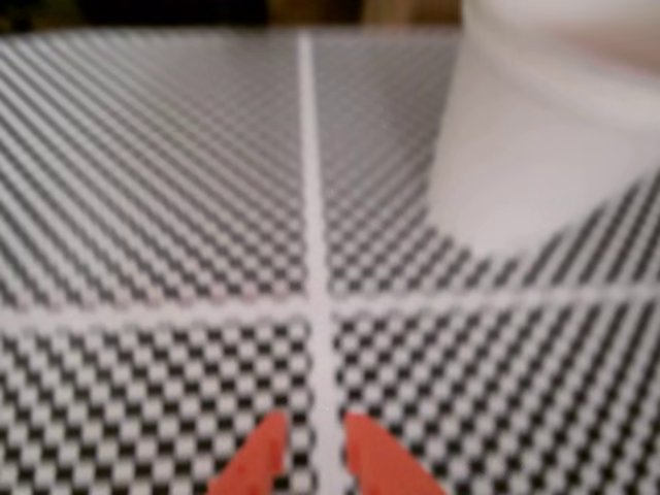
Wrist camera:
the surface at <282, 44>/the surface at <428, 392> closer to camera: the surface at <428, 392>
the checkered counter located at <154, 206>/the surface at <551, 444> closer to camera: the surface at <551, 444>
the surface at <457, 138>/the cup located at <547, 134> closer to camera: the cup located at <547, 134>
the surface at <502, 119>/the surface at <362, 350> closer to camera: the surface at <502, 119>
measured distance the surface at <282, 44> to the cup located at <547, 134>: 16 cm
lens-to-surface at <575, 126> distance: 9 cm
dist the checkered counter located at <154, 206> to the surface at <428, 392>: 14 cm
